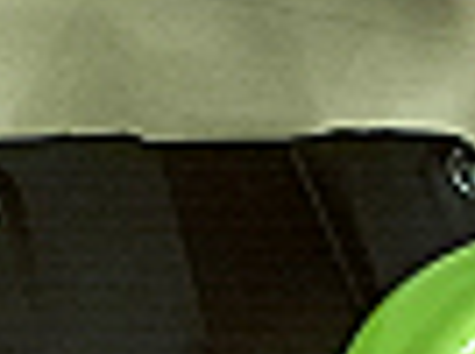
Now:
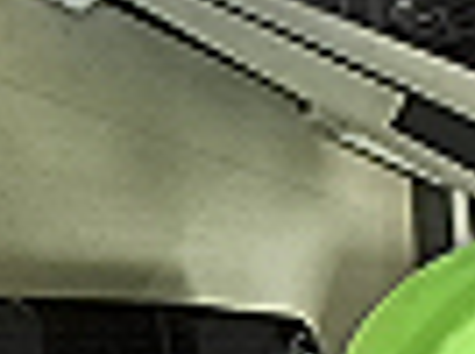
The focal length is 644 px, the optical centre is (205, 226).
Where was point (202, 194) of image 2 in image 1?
[323, 59]
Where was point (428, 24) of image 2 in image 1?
out of view
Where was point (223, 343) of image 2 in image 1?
[367, 160]
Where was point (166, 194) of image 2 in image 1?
[284, 63]
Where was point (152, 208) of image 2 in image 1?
[272, 79]
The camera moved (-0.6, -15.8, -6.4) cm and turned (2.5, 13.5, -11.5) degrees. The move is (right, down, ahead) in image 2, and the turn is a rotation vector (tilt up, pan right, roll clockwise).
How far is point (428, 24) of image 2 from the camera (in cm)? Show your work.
Same point in image 1: out of view, so can't triangulate
Depth by eye ≈ 116.3 cm
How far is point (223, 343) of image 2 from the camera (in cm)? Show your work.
Same point in image 1: (367, 160)
Lens distortion: small
With the camera's turn undone = (367, 160) rotated by (-2.5, -13.5, 11.5) degrees = (219, 207)
Disparity in y = 207 − 343 = -136 px
Pixels from centre = 207 − 226 = -19 px
Depth = (focal length × move down − pixels from centre × move ahead) / disparity = (644 × (-15.8) − (-19) × (-6.4)) / (-136) = (-10175.2 − 121.6) / (-136) = -10296.8 / (-136) = 75.7 cm
